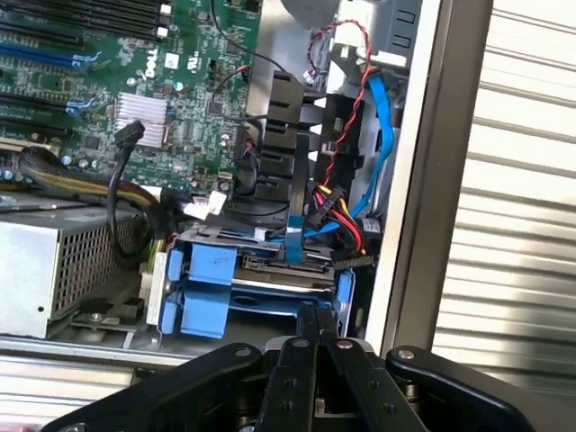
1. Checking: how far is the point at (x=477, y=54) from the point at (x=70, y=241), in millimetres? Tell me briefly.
The distance separating the point at (x=477, y=54) and the point at (x=70, y=241) is roughly 261 mm.
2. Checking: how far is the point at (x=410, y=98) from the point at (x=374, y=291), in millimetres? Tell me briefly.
The distance separating the point at (x=410, y=98) and the point at (x=374, y=291) is roughly 114 mm.
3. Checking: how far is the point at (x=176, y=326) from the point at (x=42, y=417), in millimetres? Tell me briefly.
The distance separating the point at (x=176, y=326) and the point at (x=42, y=417) is roughly 247 mm.
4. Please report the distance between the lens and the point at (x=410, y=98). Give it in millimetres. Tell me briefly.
From where the picture was taken, the point at (x=410, y=98) is about 203 mm away.
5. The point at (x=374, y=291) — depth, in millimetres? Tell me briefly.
Looking through the camera, the point at (x=374, y=291) is about 208 mm away.
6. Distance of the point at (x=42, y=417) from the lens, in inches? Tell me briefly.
The distance between the lens and the point at (x=42, y=417) is 13.9 in.
